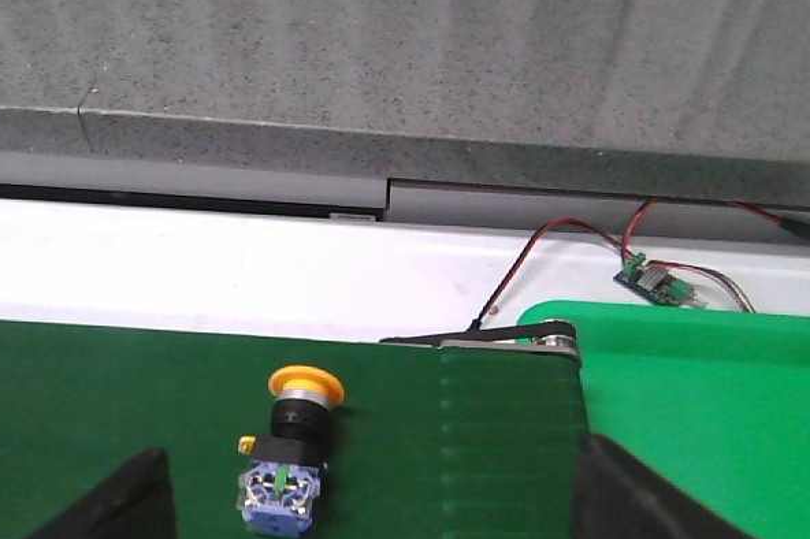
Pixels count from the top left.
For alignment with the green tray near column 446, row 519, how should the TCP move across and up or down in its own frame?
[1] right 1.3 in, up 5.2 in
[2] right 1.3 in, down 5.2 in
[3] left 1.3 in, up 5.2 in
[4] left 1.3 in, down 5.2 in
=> [2] right 1.3 in, down 5.2 in
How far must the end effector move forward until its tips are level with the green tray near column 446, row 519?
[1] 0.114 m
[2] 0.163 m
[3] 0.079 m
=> [2] 0.163 m
